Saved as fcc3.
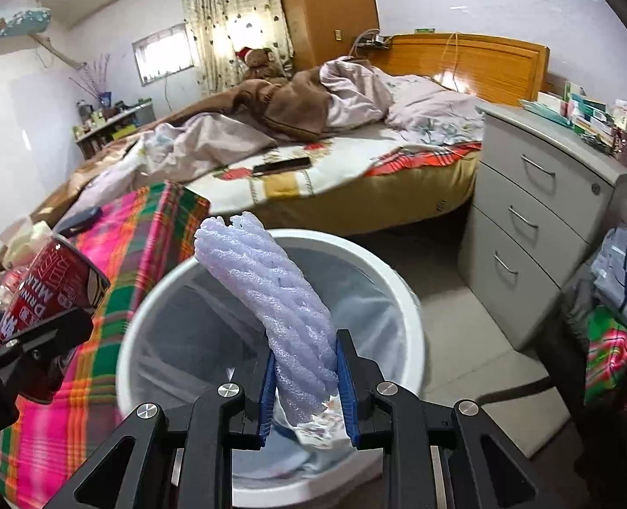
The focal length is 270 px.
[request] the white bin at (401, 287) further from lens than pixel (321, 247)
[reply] Nope
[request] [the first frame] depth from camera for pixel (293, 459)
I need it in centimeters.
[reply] 21.9 cm
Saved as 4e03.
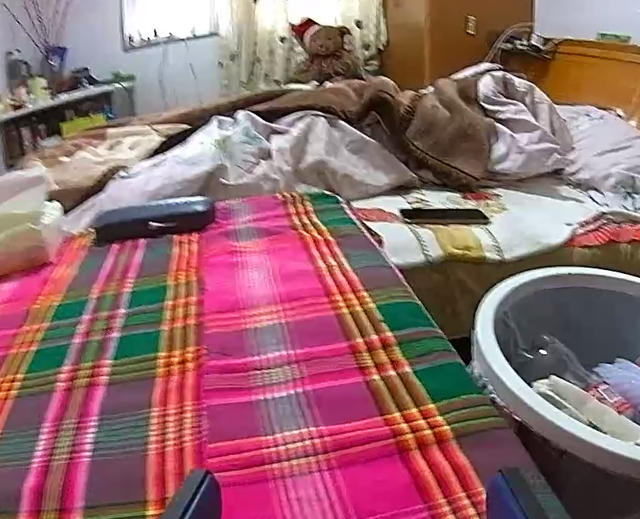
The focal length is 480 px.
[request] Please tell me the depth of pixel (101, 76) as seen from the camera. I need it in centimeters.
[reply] 249.0 cm
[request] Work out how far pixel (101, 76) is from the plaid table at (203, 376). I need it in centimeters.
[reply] 278.0 cm
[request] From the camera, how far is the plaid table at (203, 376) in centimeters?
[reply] 28.3 cm
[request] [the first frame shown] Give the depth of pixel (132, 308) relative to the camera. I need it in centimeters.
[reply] 23.0 cm
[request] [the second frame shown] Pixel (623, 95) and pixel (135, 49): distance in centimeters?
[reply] 245.5 cm
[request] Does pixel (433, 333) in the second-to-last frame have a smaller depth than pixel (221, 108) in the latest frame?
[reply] Yep
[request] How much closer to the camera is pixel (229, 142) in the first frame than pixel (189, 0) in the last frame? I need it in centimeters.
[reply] 169.0 cm
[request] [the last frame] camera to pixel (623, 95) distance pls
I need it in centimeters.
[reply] 132.2 cm
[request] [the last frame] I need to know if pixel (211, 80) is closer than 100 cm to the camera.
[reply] Nope
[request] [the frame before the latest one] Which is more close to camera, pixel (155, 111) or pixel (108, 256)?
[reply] Pixel (108, 256)
